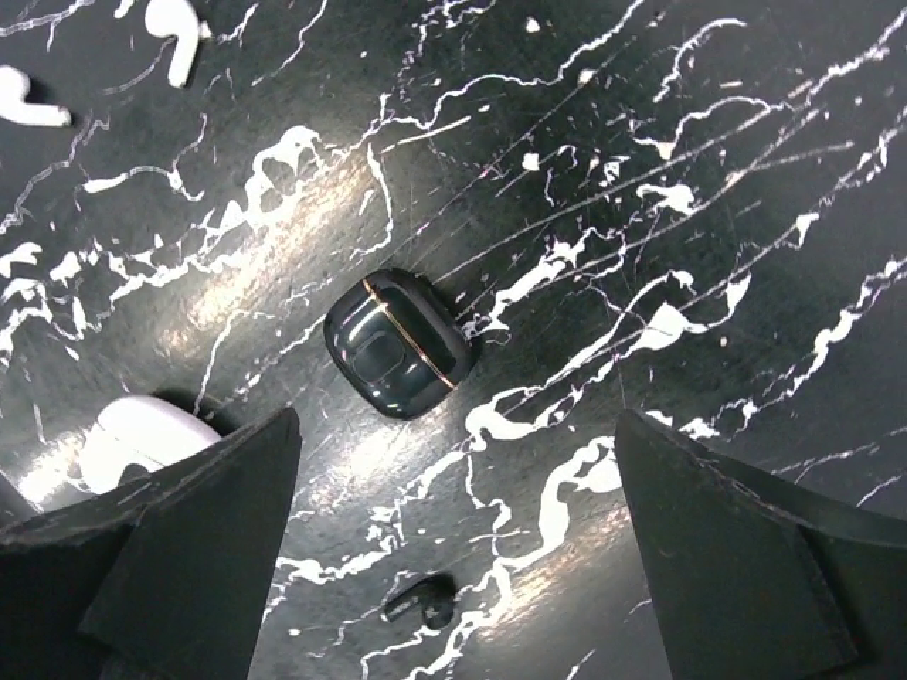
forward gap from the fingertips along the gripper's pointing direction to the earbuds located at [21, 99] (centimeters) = 13.6
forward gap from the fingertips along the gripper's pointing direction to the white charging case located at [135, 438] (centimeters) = 2.8
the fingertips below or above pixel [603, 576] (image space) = above
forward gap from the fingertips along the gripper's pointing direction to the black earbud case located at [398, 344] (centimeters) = 4.5
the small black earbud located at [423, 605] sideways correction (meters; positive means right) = -0.013
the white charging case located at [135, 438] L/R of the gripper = left
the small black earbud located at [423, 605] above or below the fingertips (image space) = below
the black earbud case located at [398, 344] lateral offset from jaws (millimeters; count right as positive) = -19
